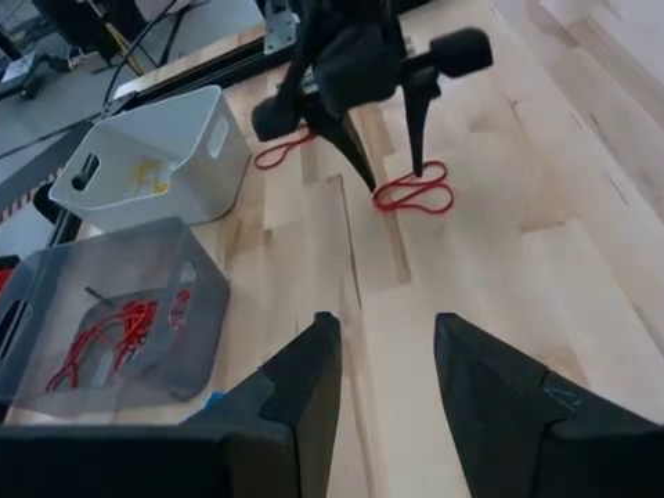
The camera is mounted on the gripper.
the surface at x=378, y=169 depth from viewpoint:
44 cm
the surface at x=273, y=389 depth from viewpoint:
7 cm
the surface at x=267, y=224 depth from viewpoint:
45 cm
the surface at x=448, y=136 depth from viewpoint:
43 cm
the surface at x=551, y=241 depth from viewpoint:
32 cm
